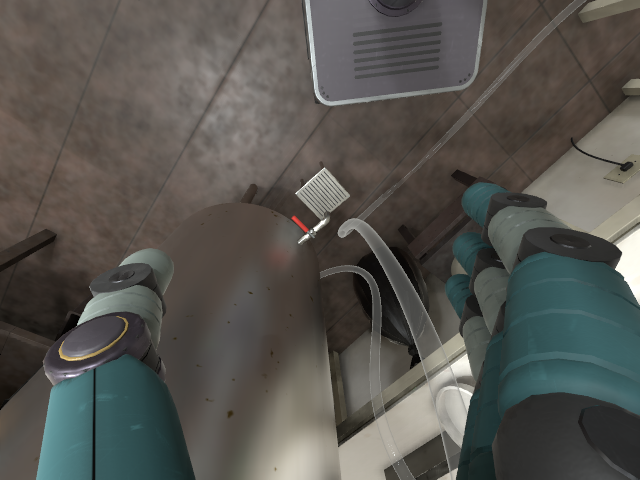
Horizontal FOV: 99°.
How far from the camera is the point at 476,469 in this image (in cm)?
7.8

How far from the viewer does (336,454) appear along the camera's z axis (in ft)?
1.58

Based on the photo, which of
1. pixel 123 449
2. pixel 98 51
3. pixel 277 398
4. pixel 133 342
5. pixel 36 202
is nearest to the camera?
pixel 123 449

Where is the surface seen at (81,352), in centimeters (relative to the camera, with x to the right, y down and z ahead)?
(-9.1, 4.3, 10.5)

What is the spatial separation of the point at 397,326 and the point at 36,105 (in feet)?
5.59

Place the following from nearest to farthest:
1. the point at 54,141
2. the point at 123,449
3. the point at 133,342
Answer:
1. the point at 123,449
2. the point at 133,342
3. the point at 54,141

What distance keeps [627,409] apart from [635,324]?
2.8 centimetres

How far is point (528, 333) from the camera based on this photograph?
0.226 ft

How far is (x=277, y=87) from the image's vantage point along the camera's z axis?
1114 mm

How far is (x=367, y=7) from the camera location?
794mm

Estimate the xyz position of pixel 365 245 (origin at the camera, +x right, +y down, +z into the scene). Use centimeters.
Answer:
(24.4, 3.0, 147.4)

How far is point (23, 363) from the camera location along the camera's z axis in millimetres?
1099

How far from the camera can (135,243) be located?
1.39 m

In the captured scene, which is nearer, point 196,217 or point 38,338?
point 196,217

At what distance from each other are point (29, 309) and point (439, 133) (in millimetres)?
2345

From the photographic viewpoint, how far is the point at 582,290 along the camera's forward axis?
7.5 centimetres

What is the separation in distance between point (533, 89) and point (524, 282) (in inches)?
60.03

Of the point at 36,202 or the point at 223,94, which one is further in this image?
the point at 36,202

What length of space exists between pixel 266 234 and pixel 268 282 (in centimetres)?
22.4

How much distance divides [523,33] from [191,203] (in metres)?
1.57

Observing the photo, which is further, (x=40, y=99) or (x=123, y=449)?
(x=40, y=99)

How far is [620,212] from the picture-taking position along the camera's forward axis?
484 mm

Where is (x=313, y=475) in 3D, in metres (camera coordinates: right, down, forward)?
(-0.009, 0.325, 0.379)
